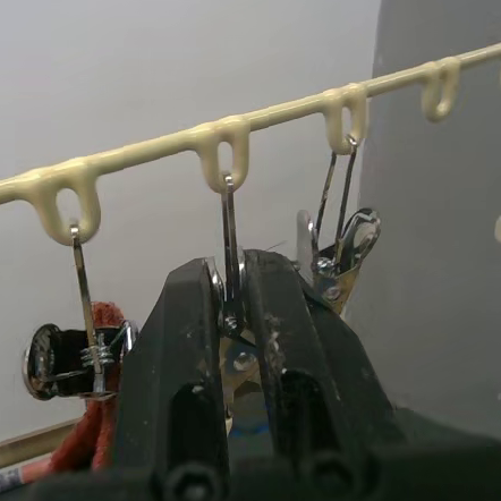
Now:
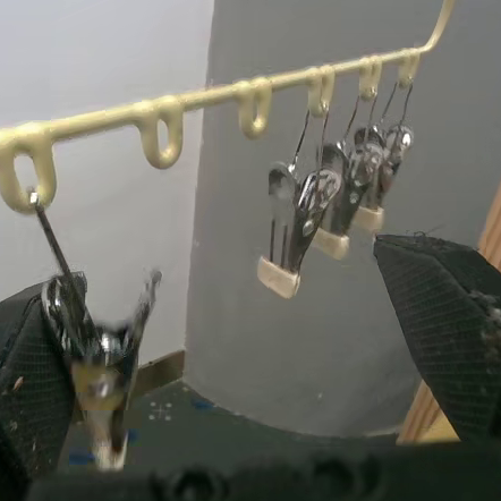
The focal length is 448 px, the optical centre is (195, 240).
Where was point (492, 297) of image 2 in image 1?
on the gripper
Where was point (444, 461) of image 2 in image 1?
on the gripper
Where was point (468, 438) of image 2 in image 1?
on the gripper
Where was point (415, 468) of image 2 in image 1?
on the gripper
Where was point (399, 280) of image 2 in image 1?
on the gripper
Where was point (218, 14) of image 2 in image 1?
out of view
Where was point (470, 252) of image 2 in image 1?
out of view
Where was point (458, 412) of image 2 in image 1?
on the gripper
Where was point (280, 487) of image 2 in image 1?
on the gripper
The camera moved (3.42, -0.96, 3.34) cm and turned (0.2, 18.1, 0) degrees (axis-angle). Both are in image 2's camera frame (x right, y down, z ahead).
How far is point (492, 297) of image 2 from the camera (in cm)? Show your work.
Match in image 1: it moves with the camera, so can't triangulate
Depth ~ 7.0 cm
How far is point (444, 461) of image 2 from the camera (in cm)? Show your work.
Match in image 1: it moves with the camera, so can't triangulate
Depth ~ 5.0 cm
